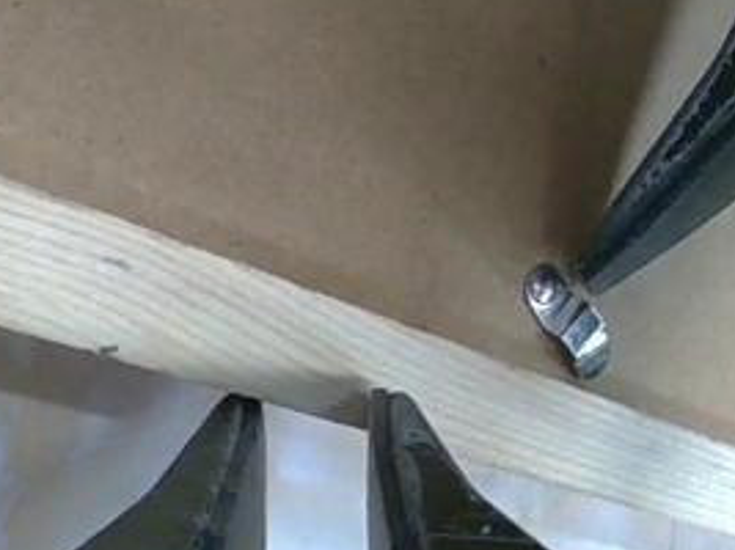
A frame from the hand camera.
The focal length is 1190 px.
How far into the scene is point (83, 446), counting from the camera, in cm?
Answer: about 14.8 cm
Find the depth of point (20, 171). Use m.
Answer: about 0.131 m
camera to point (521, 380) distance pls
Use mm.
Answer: about 168 mm
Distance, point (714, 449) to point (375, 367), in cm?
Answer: about 7.5 cm
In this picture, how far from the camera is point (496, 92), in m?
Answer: about 0.172 m
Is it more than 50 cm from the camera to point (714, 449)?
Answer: no
